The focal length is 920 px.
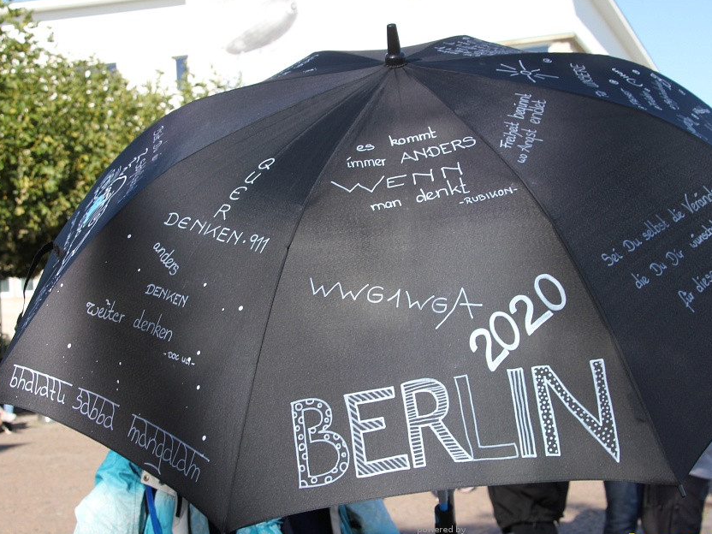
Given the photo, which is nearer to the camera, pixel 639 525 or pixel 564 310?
pixel 564 310

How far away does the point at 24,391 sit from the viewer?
2.27m

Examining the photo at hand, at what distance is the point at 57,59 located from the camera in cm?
2030

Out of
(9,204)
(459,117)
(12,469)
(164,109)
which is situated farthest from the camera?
(164,109)

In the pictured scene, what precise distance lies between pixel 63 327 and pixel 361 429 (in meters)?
0.89

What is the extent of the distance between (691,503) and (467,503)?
11.6 feet

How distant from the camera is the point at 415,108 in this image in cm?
221

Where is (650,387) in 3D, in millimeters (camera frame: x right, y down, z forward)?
(605, 247, 1890)

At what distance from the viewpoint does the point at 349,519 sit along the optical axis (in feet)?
9.15

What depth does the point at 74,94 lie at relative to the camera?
18.4 metres

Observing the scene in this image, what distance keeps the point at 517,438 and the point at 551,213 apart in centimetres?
50

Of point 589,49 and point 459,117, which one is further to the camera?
point 589,49

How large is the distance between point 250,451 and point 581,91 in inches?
46.7

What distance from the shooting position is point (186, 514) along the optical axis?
2.47 m

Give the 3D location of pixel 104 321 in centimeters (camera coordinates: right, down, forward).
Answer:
(-62, 13, 226)

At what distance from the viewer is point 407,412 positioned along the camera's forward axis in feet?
6.16

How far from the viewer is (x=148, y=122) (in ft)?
68.0

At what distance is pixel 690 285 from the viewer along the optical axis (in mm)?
2028

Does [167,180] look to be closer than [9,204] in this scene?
Yes

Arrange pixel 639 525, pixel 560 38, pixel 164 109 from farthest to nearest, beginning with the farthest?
pixel 560 38 > pixel 164 109 > pixel 639 525

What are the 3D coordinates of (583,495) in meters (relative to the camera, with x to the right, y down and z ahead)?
(2.11, 2.13, 8.55)

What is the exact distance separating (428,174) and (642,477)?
2.56ft

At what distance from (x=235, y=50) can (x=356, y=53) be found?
3507cm
